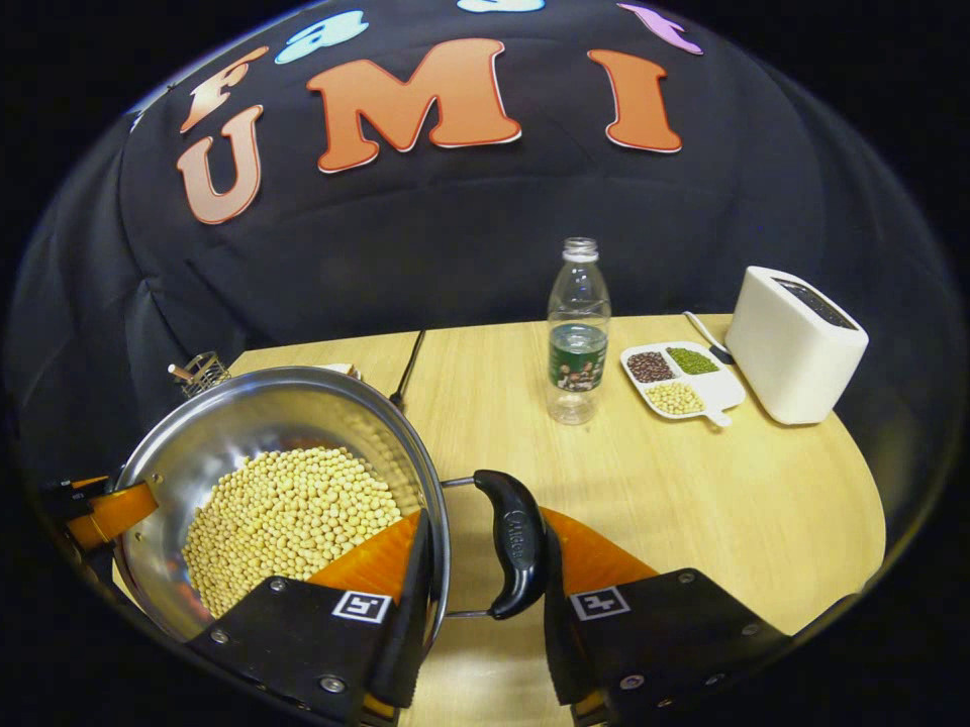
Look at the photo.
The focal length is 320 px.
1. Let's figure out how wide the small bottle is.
Approx. 5.7 cm.
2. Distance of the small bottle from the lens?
Approx. 27.7 cm.
